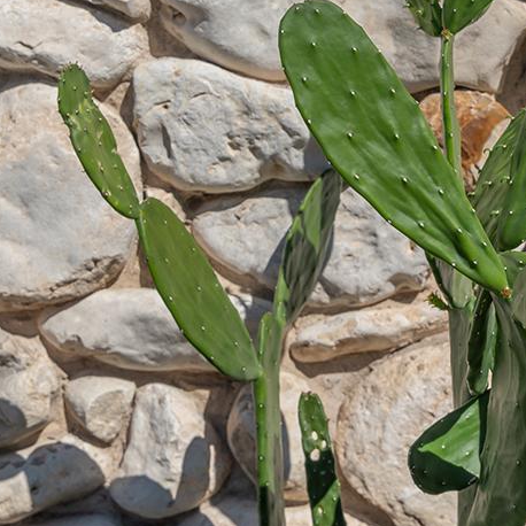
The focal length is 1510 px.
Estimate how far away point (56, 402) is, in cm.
167.0
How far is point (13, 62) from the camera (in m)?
1.620
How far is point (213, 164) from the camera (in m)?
1.621
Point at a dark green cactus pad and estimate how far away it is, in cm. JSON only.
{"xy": [380, 138], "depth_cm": 118.1}
